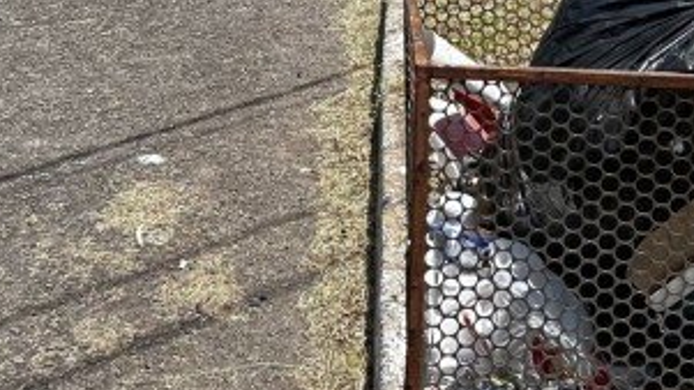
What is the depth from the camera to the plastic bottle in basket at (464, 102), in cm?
290.2
